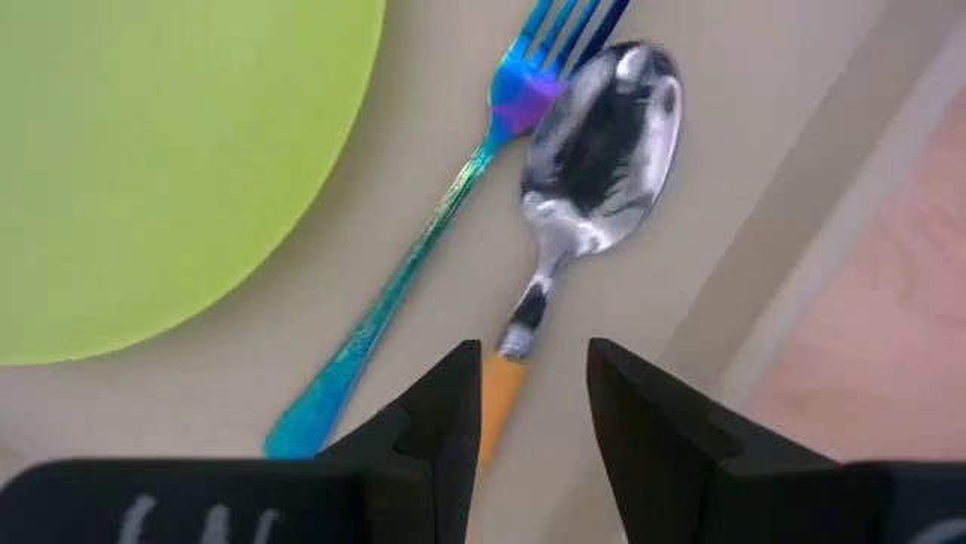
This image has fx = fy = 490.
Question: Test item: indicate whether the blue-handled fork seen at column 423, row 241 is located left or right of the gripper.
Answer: Left

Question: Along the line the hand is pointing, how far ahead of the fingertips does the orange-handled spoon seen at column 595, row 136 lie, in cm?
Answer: 5.6 cm

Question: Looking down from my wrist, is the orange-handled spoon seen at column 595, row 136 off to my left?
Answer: No

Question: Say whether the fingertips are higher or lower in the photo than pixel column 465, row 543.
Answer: Higher

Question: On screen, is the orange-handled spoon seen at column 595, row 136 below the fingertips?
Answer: No

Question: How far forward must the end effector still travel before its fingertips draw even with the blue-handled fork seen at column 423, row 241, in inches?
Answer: 2.3 in

